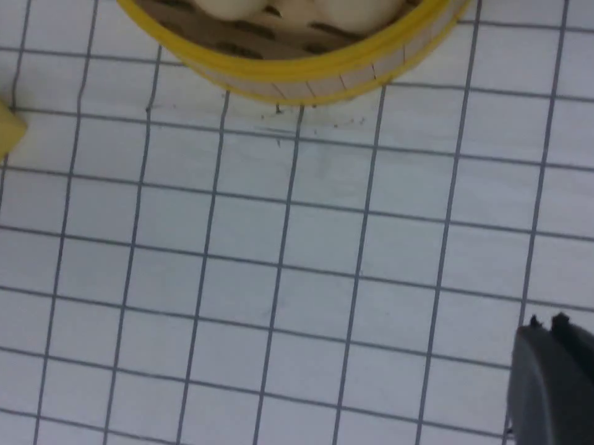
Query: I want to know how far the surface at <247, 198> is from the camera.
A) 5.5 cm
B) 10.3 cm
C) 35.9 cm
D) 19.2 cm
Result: C
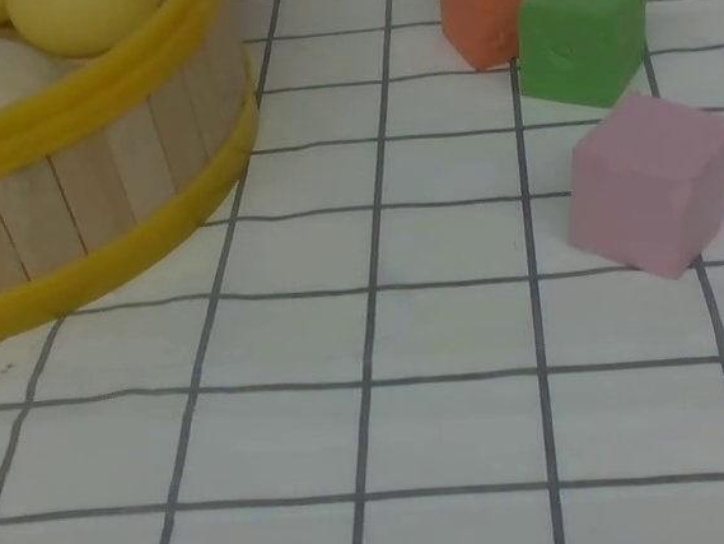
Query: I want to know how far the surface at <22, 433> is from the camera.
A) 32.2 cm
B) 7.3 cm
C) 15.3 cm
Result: A
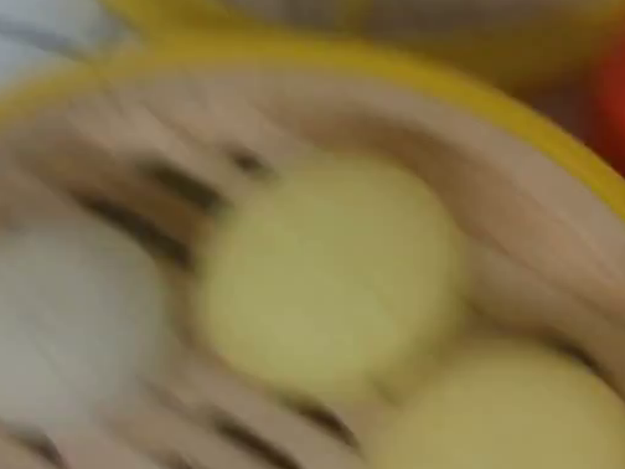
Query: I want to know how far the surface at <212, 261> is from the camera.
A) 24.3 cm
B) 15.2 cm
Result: A
